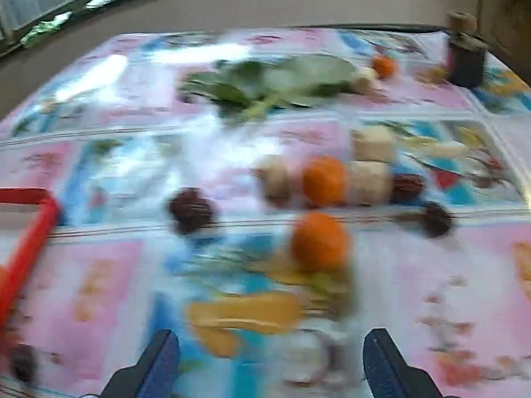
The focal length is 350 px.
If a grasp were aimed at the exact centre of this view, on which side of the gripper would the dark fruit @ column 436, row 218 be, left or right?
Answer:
right
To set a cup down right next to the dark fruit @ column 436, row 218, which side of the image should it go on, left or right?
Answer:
right
